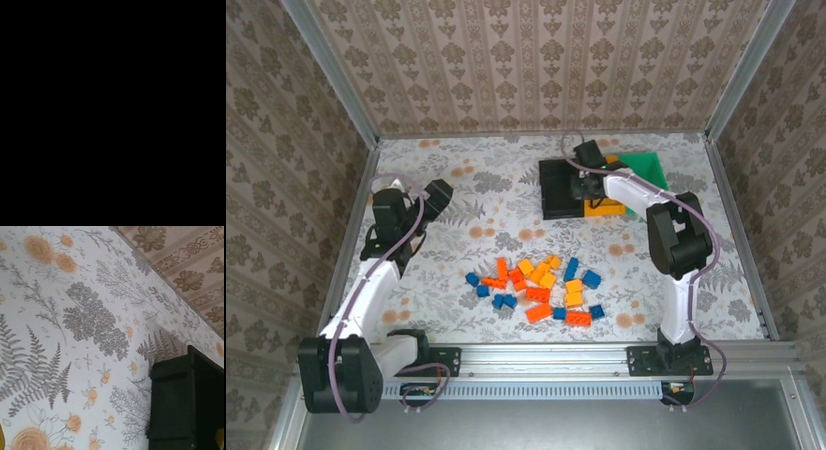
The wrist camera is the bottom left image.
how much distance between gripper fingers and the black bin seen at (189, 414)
26.8 centimeters
